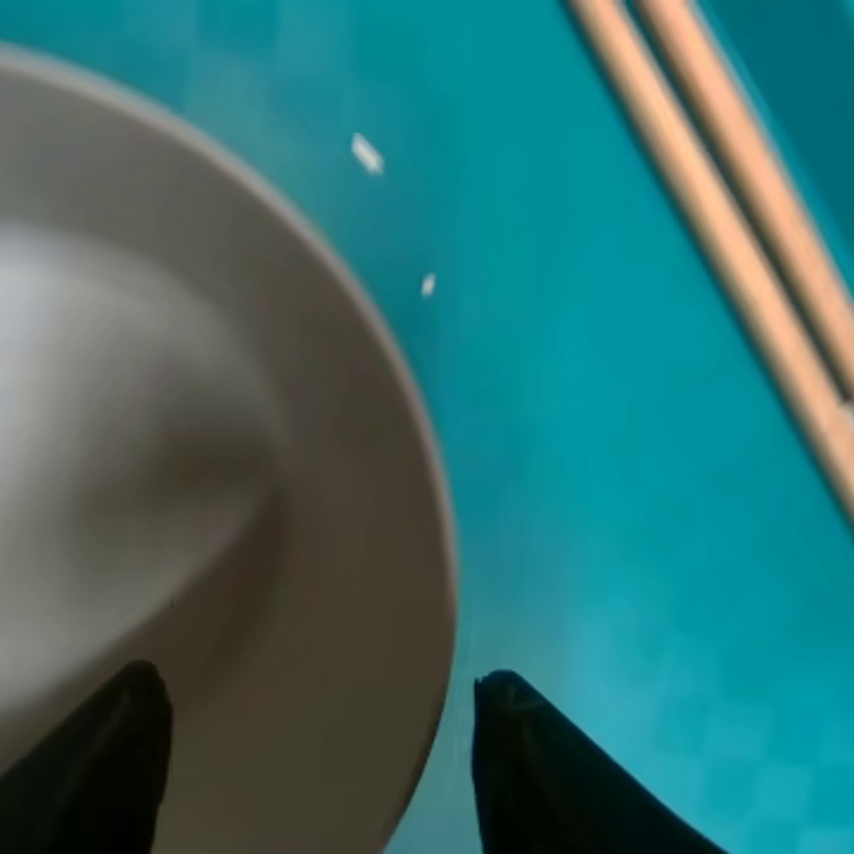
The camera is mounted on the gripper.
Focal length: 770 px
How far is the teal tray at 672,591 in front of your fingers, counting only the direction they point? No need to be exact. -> 5 cm
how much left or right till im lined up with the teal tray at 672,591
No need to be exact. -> right: 7 cm
